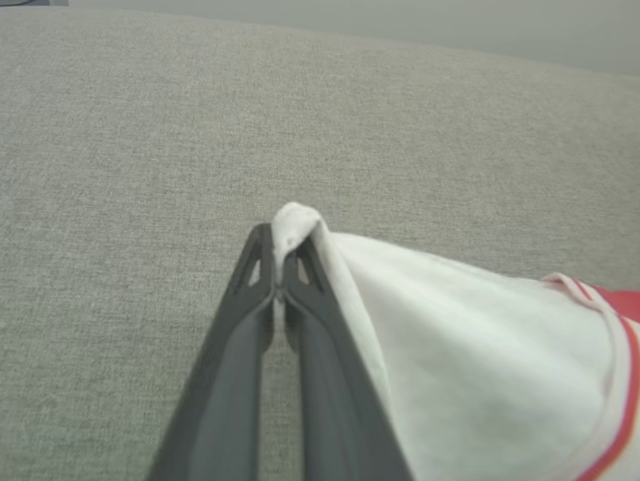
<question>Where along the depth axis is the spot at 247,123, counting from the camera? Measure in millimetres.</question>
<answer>It's 227 mm away.</answer>
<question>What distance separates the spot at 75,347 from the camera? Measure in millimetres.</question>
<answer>I'd estimate 134 mm.</answer>
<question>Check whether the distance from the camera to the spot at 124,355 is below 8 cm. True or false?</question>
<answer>False.</answer>
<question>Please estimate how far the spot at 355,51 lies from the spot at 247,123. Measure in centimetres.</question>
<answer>Close to 16 cm.</answer>
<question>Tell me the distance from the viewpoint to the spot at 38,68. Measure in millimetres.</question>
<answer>228 mm or so.</answer>
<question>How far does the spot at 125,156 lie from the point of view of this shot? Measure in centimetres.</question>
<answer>It's 19 cm away.</answer>
